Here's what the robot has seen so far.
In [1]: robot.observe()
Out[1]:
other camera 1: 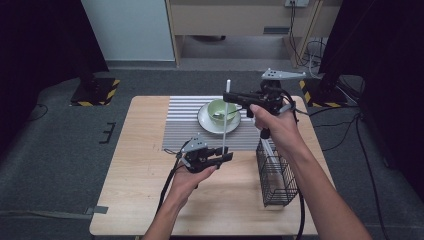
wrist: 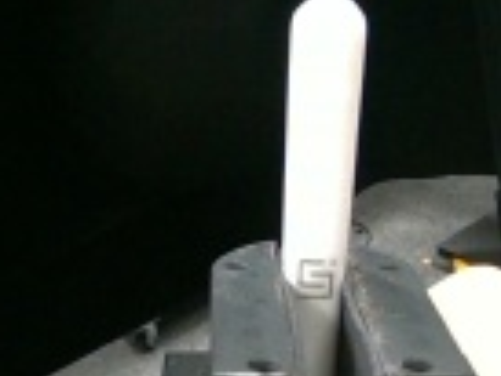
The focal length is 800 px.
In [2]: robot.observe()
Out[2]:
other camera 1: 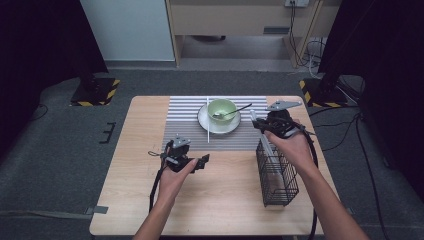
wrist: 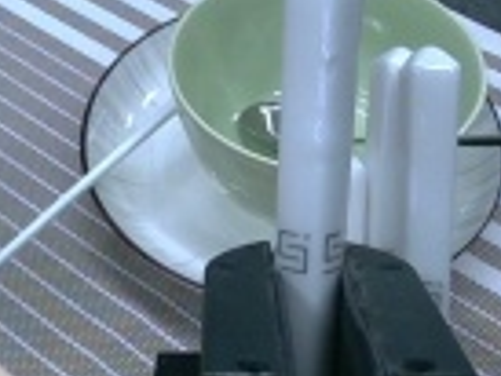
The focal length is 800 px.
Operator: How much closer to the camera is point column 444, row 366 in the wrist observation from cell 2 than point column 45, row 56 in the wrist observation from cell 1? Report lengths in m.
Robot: 1.30 meters
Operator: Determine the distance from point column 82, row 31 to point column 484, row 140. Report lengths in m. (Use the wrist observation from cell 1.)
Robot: 0.94 meters
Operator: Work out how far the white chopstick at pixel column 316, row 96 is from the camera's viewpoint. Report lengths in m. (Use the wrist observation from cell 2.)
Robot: 0.09 meters
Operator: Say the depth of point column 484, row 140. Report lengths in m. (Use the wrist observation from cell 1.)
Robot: 1.82 meters
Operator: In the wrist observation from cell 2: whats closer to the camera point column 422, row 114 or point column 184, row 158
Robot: Point column 422, row 114
